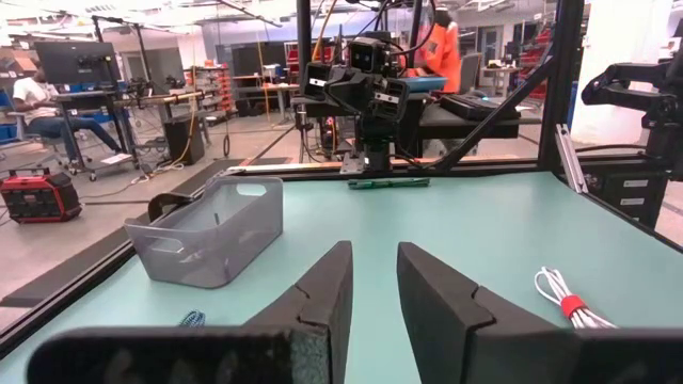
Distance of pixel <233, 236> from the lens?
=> 46.0 cm.
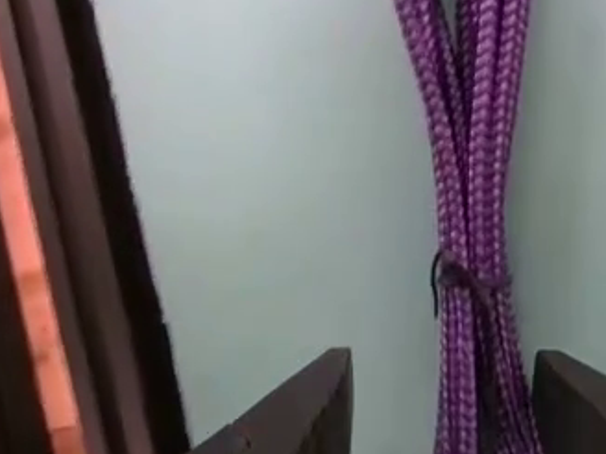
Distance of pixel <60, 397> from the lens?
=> 16.2 cm.
